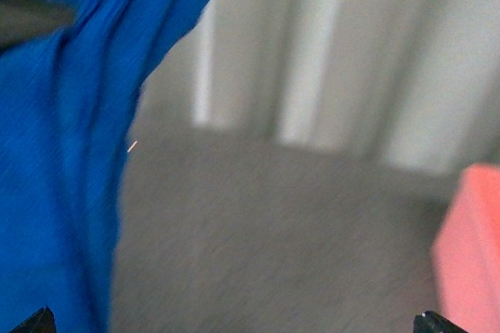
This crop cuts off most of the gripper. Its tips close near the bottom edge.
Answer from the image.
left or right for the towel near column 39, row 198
left

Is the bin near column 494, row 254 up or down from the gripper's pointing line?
down

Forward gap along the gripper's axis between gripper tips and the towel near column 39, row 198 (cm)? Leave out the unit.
7.8

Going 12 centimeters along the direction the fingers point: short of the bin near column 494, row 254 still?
Yep

